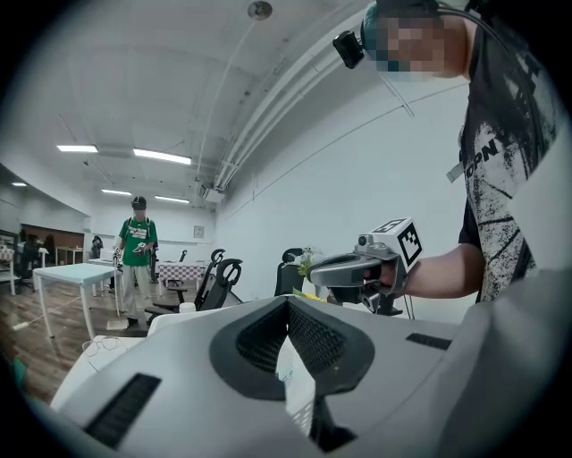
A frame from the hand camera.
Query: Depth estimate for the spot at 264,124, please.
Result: around 1.53 m
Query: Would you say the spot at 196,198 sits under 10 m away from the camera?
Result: yes
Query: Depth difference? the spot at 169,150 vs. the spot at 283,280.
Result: around 1.22 m
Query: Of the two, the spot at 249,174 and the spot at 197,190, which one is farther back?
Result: the spot at 197,190
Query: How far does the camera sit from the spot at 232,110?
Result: around 1.99 m
